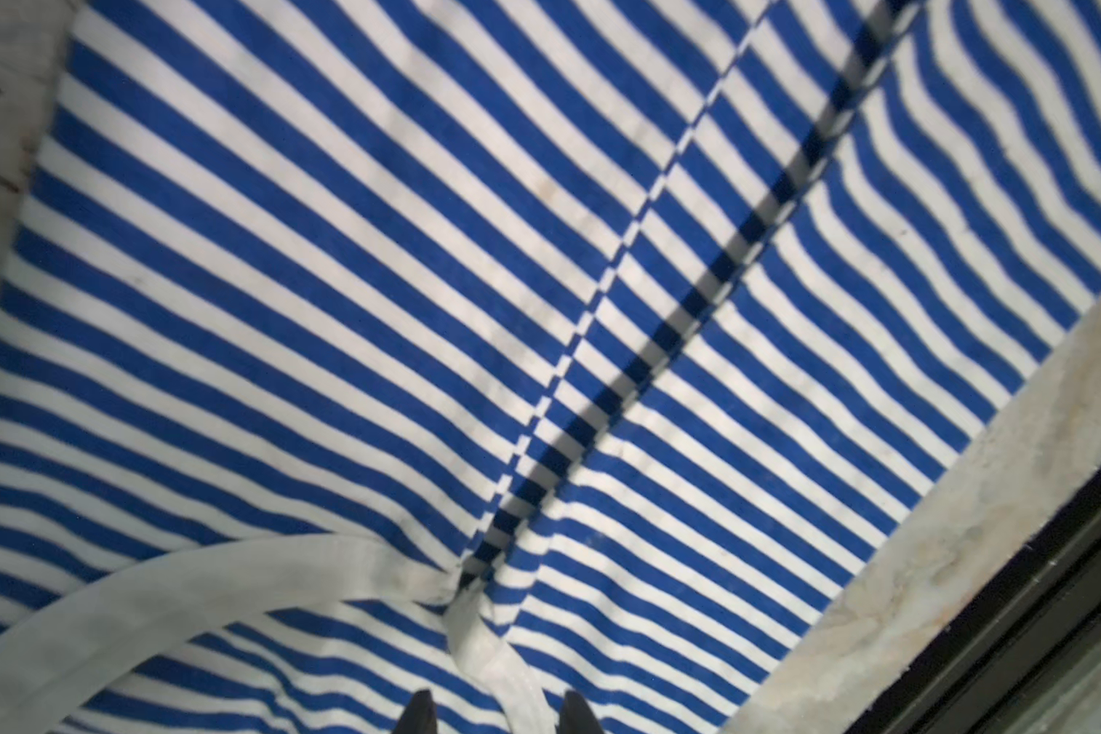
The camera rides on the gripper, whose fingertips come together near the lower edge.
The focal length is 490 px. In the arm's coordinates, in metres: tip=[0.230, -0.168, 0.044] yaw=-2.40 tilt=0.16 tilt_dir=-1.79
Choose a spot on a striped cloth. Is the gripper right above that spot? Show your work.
Striped cloth: at (577, 289)
Spot straight below the gripper: (473, 583)
Gap right in the image ~ 0.024 m
Gap up in the image ~ 0.070 m
Image right, in the arm's axes = (cos(yaw), sin(yaw)) = (cos(-2.40), sin(-2.40)) = (-0.737, -0.675)
Image up, in the arm's axes = (-sin(yaw), cos(yaw)) = (0.675, -0.737)
Move = gap right * image right + gap up * image up = 0.024 * (-0.737, -0.675) + 0.070 * (0.675, -0.737) = (0.030, -0.068) m
Target = tip + move = (0.230, -0.168) + (0.030, -0.068) = (0.260, -0.236) m
Distance to move = sqrt(0.030**2 + (-0.068)**2) = 0.074 m
Lined up (within 0.02 m)? 0.074 >= 0.02, so no
